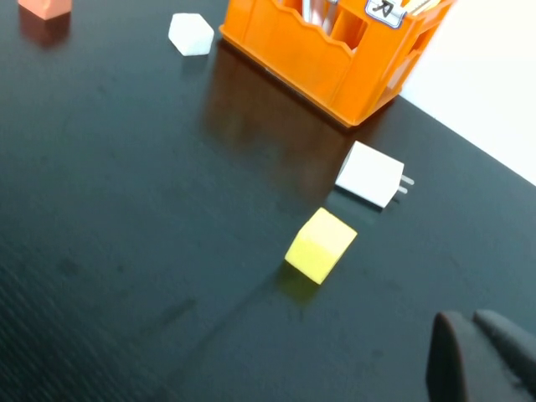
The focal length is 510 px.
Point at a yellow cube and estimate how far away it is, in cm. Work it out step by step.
Location: (320, 244)
Edges: (299, 271), (338, 219)
Size in the image = sqrt((338 - 299)^2 + (271 - 219)^2) = 65 px
Real size: about 5.1 cm
Depth = focal length * real size / size in the image = 510 * 5.1 / 65 = 40.0 cm
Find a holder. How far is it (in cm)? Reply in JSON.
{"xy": [318, 59], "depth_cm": 54.4}
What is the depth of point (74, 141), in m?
0.408
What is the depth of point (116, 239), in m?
0.361
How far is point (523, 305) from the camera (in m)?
0.467
